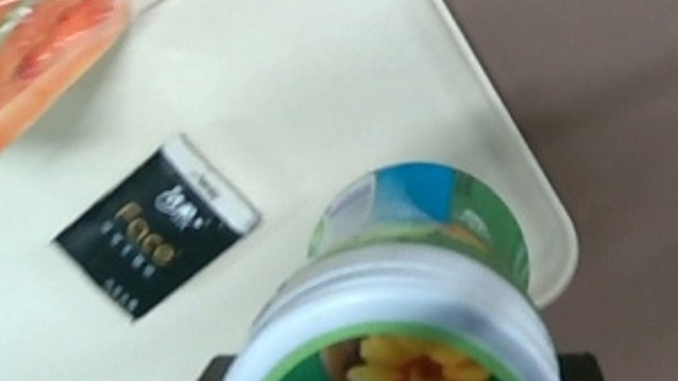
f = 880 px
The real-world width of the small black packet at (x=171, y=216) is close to 5 cm.
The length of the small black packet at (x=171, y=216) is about 7 cm.
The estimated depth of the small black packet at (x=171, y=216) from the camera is 39 cm.
